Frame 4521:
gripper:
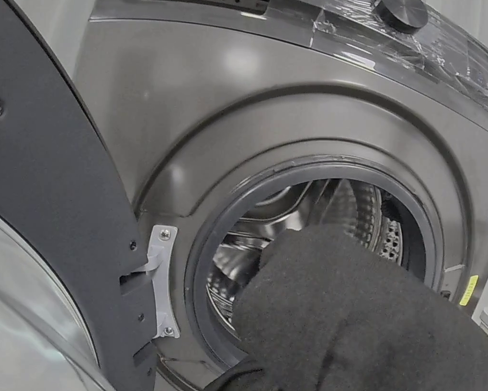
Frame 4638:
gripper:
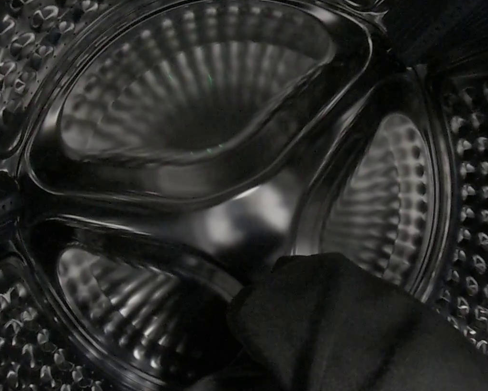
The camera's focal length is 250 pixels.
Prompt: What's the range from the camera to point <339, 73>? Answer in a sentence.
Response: The z-distance from the camera to point <339, 73> is 0.226 m.

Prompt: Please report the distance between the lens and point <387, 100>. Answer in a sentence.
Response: Looking through the camera, point <387, 100> is about 0.234 m away.

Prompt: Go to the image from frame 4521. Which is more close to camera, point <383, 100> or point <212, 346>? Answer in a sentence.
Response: Measured from the camera, the closer of point <383, 100> and point <212, 346> is point <383, 100>.

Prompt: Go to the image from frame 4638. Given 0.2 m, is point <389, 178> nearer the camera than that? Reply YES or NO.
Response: NO.

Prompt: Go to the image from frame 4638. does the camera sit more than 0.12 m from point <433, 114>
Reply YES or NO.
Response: YES.

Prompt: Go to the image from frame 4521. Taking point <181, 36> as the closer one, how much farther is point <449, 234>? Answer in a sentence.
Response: The distance from the camera to point <449, 234> exceeds that to point <181, 36> by 0.042 m.

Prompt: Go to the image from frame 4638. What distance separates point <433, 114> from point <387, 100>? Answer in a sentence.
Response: The segment joining point <433, 114> and point <387, 100> has a length of 0.059 m.

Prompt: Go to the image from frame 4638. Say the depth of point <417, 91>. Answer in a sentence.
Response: The range from the camera to point <417, 91> is 0.231 m.

